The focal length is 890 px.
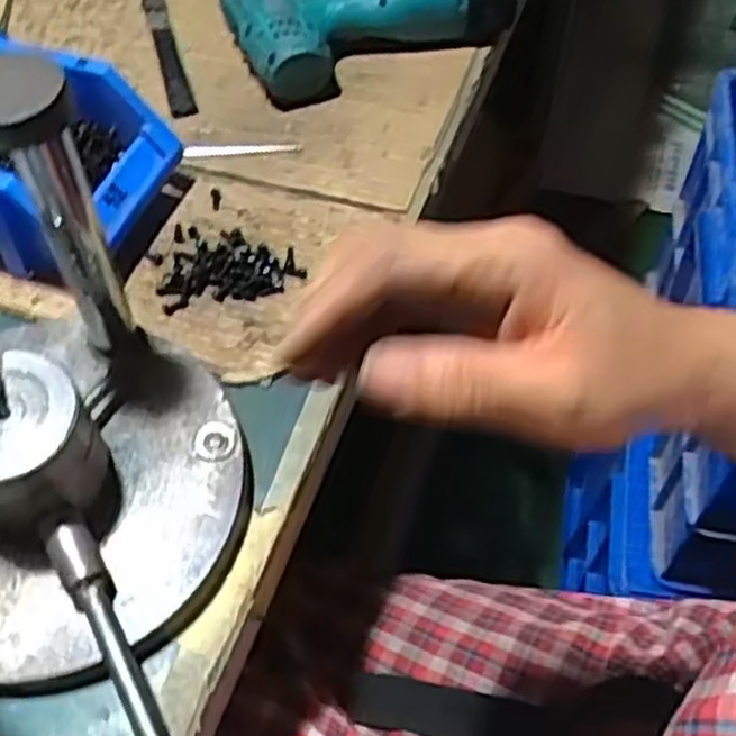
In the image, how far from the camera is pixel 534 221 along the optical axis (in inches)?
11.13

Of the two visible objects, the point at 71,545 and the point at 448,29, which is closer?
the point at 71,545

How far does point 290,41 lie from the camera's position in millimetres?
570

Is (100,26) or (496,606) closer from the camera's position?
(496,606)

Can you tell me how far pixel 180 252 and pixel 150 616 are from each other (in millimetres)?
228

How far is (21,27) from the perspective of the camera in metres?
0.65

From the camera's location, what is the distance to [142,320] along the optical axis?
510 millimetres

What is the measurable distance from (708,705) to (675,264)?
0.64 m

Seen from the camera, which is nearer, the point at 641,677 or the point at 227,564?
the point at 227,564

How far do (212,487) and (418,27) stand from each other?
0.36 meters

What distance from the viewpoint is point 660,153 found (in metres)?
1.41

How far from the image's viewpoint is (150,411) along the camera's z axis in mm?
457

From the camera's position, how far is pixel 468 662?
0.55m

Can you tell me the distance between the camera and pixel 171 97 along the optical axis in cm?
60.8

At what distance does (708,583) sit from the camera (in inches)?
32.19

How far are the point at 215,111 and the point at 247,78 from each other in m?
0.03

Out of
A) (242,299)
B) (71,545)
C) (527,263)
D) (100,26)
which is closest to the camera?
(527,263)

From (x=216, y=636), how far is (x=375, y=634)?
0.624 ft

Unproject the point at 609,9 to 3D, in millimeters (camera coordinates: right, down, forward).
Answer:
(396, -589, 1499)

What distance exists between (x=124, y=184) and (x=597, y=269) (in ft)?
1.10

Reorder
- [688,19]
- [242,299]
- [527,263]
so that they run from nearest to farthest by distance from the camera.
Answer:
1. [527,263]
2. [242,299]
3. [688,19]

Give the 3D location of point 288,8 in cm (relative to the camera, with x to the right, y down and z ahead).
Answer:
(-5.2, -23.4, 58.3)

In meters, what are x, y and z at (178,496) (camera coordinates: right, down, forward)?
(-0.092, 0.062, 0.426)
